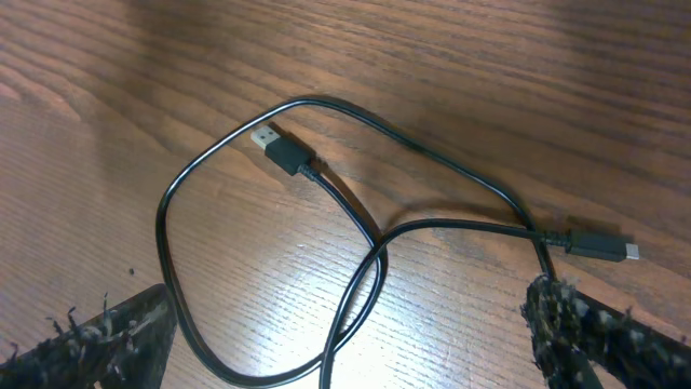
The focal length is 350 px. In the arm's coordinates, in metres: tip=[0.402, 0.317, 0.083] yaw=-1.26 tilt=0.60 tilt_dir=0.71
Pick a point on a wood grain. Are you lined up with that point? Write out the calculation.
Wood grain: pixel (533, 85)
Going straight down, the gripper lands at: (387, 281)
Offset right in the picture ≈ 0.071 m
Offset up in the picture ≈ 0.093 m
Picture right, in the arm's axes = (cos(yaw), sin(yaw)) = (cos(-1.26), sin(-1.26)) = (0.306, -0.952)
Picture up, in the arm's axes = (-sin(yaw), cos(yaw)) = (0.952, 0.306)
Move = offset right × picture right + offset up × picture up = 0.071 × (0.306, -0.952) + 0.093 × (0.952, 0.306) = (0.110, -0.039) m
Target = tip + move = (0.402, 0.317) + (0.110, -0.039) = (0.512, 0.278) m
Distance to move = √(0.110² + (-0.039)²) = 0.117 m
Lined up (within 0.02 m)? 0.117 ≥ 0.02, so no
